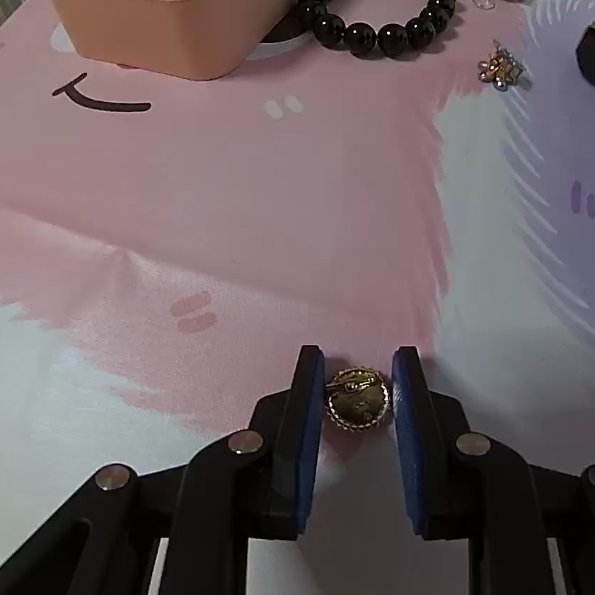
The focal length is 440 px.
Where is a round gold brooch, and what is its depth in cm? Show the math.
Pixel: (358, 399)
Endpoints: (357, 366), (357, 431)
Size in the image = 431 - 366 = 65 px
Real size ≈ 2.0 cm
Depth = focal length × real size / size in the image = 440 × 2.0 / 65 = 13.5 cm
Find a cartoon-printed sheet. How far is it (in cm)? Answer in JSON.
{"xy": [211, 211], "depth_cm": 15.2}
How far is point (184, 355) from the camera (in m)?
0.130
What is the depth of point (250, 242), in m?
0.148
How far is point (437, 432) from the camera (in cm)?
7.8
